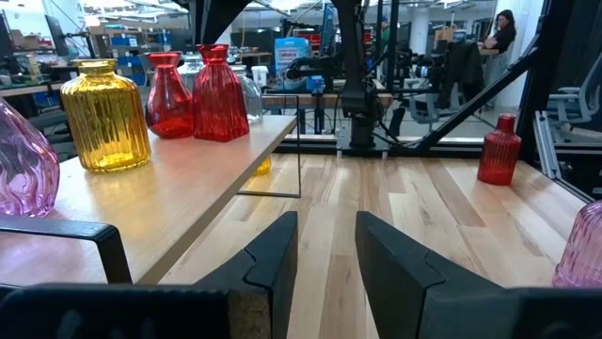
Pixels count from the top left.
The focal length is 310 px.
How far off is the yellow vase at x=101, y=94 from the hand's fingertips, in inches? 9.4 inches
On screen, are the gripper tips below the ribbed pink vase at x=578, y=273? No
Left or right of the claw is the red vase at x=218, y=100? Left
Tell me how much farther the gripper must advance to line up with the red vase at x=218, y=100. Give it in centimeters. 26.8 centimeters
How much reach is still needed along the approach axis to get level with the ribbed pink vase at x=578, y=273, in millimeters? 149 millimeters
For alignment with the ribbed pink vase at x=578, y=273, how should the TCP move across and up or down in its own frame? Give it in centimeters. 26.0 centimeters to the right, then 14.0 centimeters down
